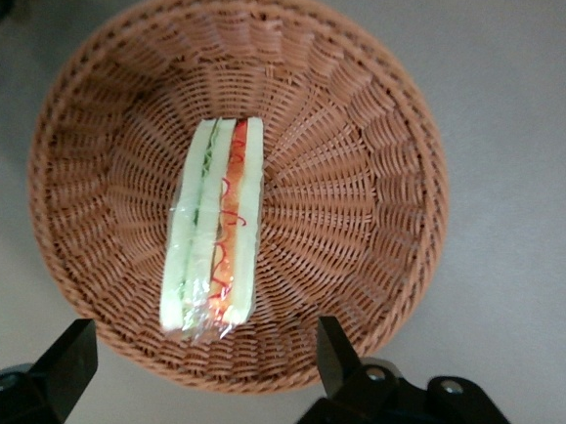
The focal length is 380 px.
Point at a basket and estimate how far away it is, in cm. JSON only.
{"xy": [351, 202], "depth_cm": 28.8}
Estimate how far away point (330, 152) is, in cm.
28.2
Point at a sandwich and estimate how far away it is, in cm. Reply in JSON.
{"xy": [215, 226], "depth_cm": 22.2}
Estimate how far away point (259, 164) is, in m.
0.250
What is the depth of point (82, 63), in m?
0.248
